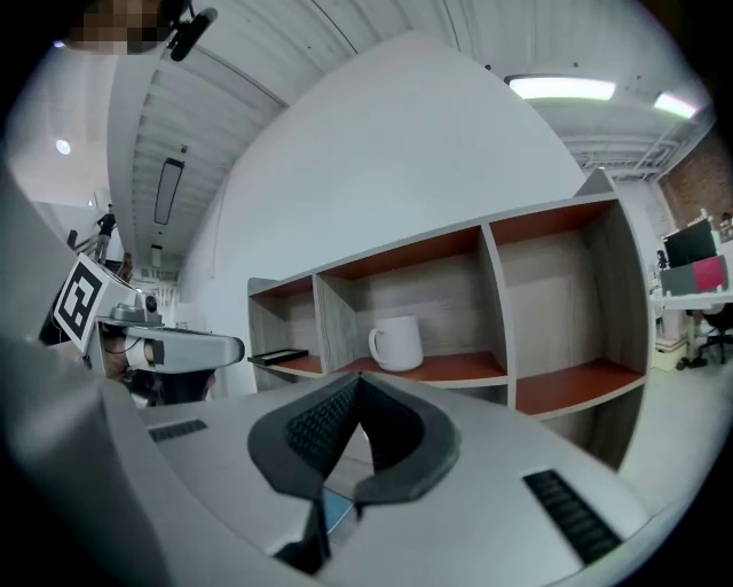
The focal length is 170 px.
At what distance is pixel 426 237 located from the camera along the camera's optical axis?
0.238 metres

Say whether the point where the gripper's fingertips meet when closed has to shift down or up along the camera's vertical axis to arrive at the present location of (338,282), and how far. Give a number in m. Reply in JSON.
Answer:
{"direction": "up", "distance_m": 0.069}

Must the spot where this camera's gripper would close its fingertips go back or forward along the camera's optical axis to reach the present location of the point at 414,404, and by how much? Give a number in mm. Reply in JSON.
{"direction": "back", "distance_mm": 38}

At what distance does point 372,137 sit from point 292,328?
70.6cm

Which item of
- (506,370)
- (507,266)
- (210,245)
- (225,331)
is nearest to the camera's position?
(506,370)

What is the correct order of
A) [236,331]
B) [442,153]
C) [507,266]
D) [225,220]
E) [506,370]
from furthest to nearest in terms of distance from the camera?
[225,220]
[236,331]
[442,153]
[507,266]
[506,370]

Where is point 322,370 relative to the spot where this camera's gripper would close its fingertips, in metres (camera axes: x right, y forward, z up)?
(-0.077, 0.212, -0.108)

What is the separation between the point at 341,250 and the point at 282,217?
1.286ft

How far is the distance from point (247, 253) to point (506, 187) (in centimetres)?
106.6

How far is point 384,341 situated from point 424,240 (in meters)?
0.177

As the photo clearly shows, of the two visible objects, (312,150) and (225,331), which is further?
(225,331)

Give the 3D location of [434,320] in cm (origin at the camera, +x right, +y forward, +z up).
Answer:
(14.8, 34.6, -6.6)

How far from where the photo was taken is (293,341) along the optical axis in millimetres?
555

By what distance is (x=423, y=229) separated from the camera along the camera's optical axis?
369 mm

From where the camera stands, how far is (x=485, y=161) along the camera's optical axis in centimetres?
30.0

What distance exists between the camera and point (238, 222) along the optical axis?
94.4 centimetres

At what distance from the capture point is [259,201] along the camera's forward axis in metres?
0.816

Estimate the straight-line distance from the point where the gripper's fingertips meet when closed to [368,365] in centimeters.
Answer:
26.5

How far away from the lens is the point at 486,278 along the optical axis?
247 mm

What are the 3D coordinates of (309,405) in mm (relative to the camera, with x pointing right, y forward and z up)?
(-24, 66, -51)

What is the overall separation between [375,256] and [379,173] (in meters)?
0.314

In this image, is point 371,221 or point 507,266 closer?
point 507,266

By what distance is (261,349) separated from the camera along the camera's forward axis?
495mm

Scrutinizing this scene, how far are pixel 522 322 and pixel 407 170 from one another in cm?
44.4

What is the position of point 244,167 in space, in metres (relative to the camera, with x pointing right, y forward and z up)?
(-1.024, 1.115, 1.036)

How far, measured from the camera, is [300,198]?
61.5 cm

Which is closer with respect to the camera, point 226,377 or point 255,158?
point 226,377
